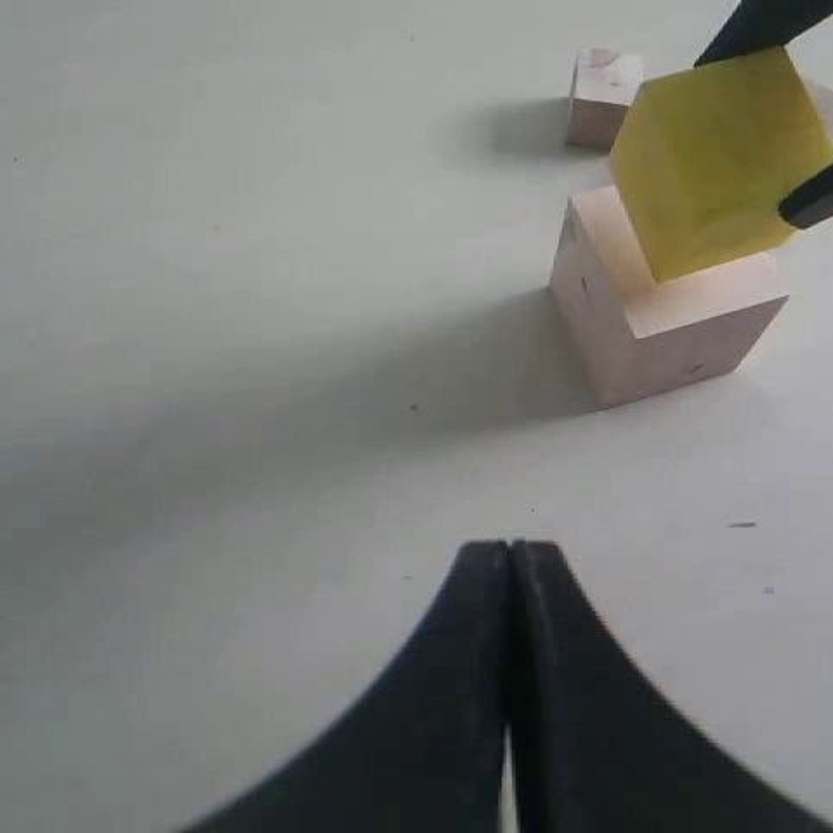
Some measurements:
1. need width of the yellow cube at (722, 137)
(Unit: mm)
Approximately 77 mm.
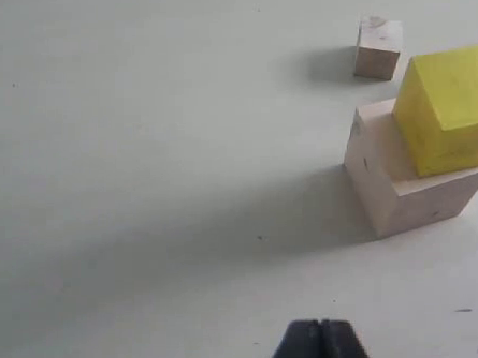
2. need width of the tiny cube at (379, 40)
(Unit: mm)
Approximately 40 mm.
